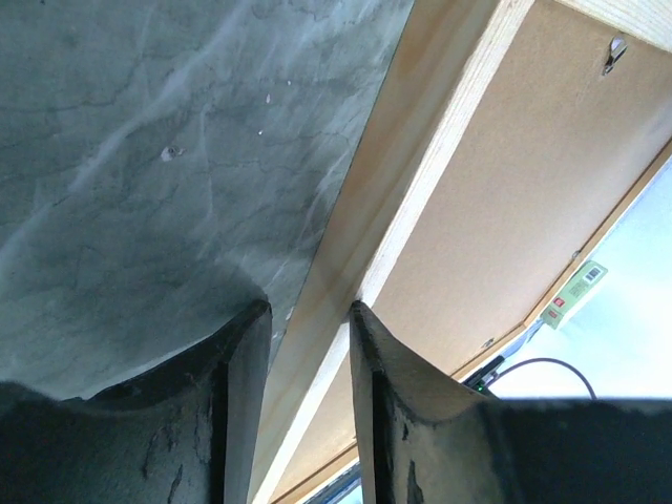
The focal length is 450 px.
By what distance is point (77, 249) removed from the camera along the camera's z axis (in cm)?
8.8

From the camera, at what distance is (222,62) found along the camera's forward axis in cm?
8.4

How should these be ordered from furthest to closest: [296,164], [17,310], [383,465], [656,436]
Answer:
[296,164], [17,310], [383,465], [656,436]

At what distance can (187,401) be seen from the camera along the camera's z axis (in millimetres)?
68

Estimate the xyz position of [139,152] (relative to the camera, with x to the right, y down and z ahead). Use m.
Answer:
(-0.037, -0.019, 0.084)

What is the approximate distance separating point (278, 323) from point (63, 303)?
0.259ft

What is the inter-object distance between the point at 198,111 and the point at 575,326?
910 mm

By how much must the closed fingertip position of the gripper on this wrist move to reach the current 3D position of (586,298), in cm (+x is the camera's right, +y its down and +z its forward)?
(40.3, 5.5, 56.7)

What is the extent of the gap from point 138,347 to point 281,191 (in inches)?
2.24

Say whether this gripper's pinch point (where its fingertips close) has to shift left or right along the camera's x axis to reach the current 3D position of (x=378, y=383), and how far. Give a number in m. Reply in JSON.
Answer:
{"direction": "right", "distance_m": 0.018}

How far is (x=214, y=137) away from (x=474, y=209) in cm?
12.8

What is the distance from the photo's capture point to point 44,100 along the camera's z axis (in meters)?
0.068

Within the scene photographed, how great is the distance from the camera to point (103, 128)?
0.252ft

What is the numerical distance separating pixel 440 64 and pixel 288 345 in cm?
10.7

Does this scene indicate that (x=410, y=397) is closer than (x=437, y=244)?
Yes

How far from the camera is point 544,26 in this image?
0.126m

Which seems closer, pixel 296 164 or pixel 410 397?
pixel 410 397

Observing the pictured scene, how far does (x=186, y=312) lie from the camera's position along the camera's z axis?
12.5 cm

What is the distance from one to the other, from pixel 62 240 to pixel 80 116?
2.6 centimetres

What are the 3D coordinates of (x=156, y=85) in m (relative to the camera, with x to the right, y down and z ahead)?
(-0.031, -0.029, 0.078)

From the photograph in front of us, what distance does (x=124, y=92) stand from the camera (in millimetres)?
75

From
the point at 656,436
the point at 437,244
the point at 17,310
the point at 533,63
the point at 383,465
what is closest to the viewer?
the point at 656,436

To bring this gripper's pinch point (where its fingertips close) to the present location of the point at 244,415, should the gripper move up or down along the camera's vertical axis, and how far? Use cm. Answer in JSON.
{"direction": "down", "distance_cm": 2.2}

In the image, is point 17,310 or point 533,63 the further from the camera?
point 533,63

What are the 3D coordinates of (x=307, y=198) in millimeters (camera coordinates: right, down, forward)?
(-8, -15, 129)

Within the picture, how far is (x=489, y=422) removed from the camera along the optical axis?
35 millimetres

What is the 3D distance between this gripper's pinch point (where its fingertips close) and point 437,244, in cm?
6.8
